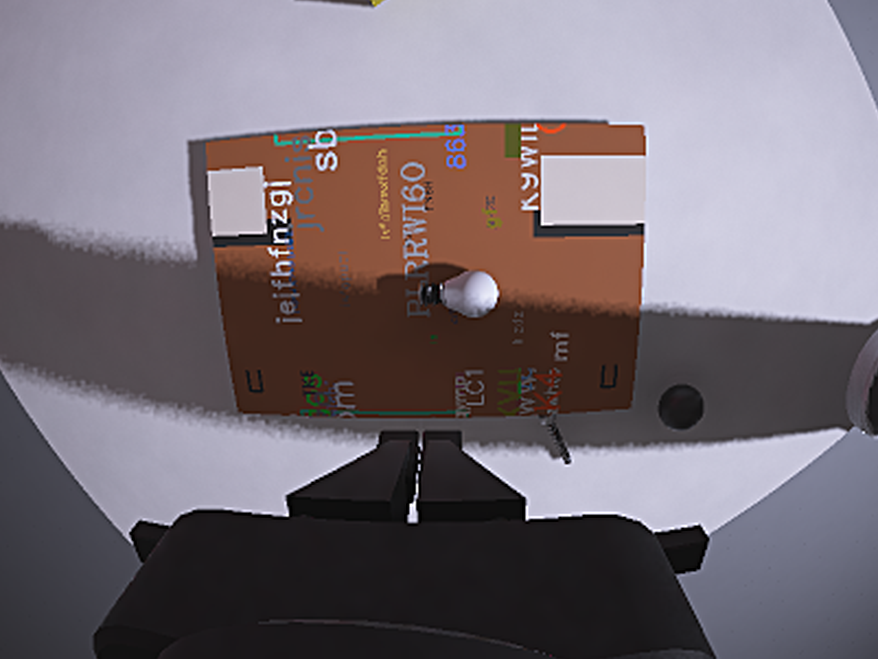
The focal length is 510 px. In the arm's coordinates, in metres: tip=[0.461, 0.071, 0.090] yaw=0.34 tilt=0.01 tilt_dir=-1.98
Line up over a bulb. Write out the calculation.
Bulb: at (463, 294)
Spot straight below the gripper: (437, 312)
Gap right in the image ≈ 0.013 m
Gap up in the image ≈ 0.015 m
Image right, in the arm's axes = (cos(yaw), sin(yaw)) = (cos(0.34), sin(0.34)) = (0.943, 0.333)
Image up, in the arm's axes = (-sin(yaw), cos(yaw)) = (-0.333, 0.943)
Move = gap right · image right + gap up · image up = 0.013 · (0.943, 0.333) + 0.015 · (-0.333, 0.943) = (0.007, 0.018) m
Target = tip + move = (0.461, 0.071) + (0.007, 0.018) = (0.468, 0.089) m
Length of the move = √(0.007² + 0.018²) = 0.019 m
Lined up before the move (within 0.02 m)? 0.019 < 0.02, so yes
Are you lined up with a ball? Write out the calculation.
Ball: at (682, 408)
Spot straight below the gripper: (437, 312)
Gap right in the image ≈ 0.133 m
Gap up in the image ≈ -0.057 m
Image right, in the arm's axes = (cos(yaw), sin(yaw)) = (cos(0.34), sin(0.34)) = (0.943, 0.333)
Image up, in the arm's axes = (-sin(yaw), cos(yaw)) = (-0.333, 0.943)
Move = gap right · image right + gap up · image up = 0.133 · (0.943, 0.333) + (-0.057) · (-0.333, 0.943) = (0.144, -0.009) m
Target = tip + move = (0.461, 0.071) + (0.144, -0.009) = (0.605, 0.062) m
Length of the move = √(0.144² + (-0.009)²) = 0.144 m
Lined up (within 0.02 m)? 0.144 ≥ 0.02, so no
